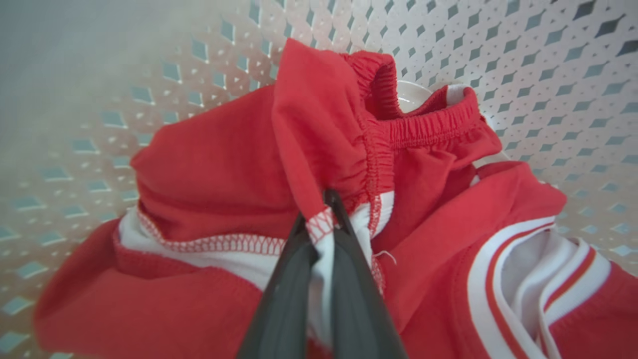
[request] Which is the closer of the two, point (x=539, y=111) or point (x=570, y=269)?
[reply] Point (x=570, y=269).
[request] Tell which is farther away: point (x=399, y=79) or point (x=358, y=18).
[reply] Point (x=399, y=79).
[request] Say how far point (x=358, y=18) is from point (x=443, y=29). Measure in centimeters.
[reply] About 5.3 centimetres.
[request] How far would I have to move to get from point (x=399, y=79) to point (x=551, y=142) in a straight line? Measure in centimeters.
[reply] About 10.2 centimetres.
